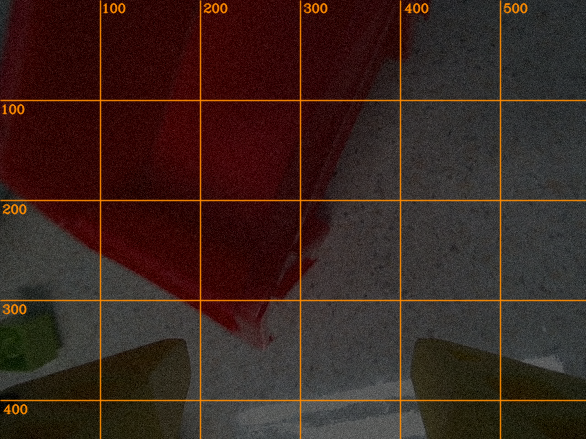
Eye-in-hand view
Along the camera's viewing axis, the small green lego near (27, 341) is 22.3 centimeters out.
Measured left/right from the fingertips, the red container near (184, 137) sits 6.1 centimeters to the left.
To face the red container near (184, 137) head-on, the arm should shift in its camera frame up.
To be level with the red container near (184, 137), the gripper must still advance 12.4 centimeters.
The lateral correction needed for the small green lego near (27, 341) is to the left.
